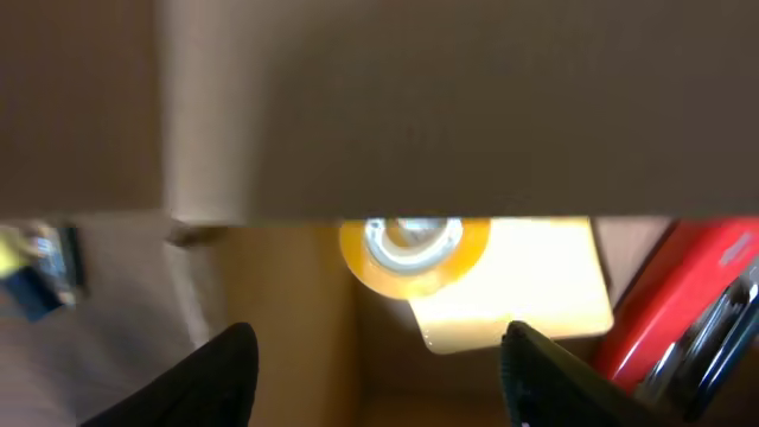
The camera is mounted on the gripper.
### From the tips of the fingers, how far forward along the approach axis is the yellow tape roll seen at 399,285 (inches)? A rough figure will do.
2 in

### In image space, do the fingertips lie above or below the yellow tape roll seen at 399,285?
below

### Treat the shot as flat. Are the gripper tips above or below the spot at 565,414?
above

